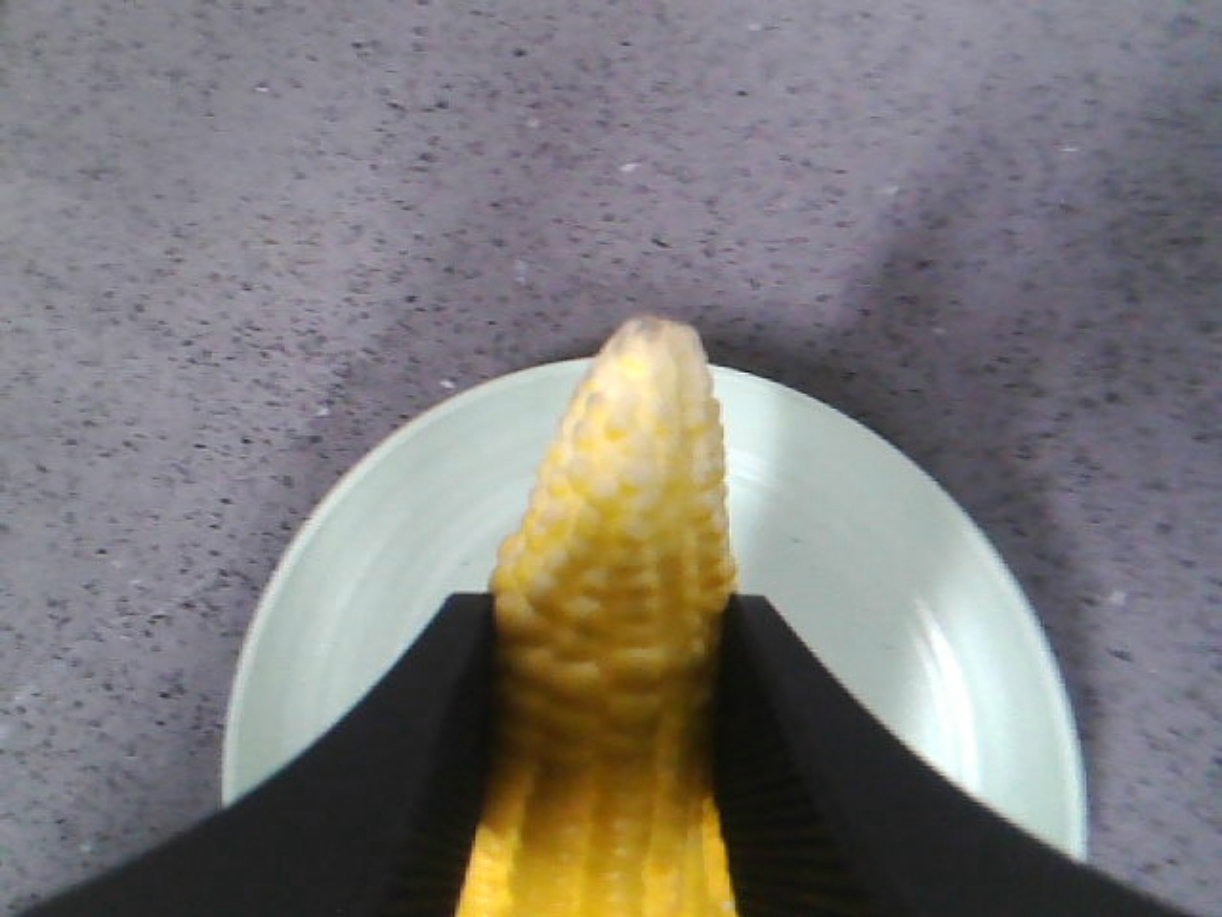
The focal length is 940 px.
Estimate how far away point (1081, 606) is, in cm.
22.9
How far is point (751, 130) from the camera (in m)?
0.255
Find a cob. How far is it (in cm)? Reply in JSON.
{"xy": [613, 581], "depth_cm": 10.3}
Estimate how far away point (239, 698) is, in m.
0.224
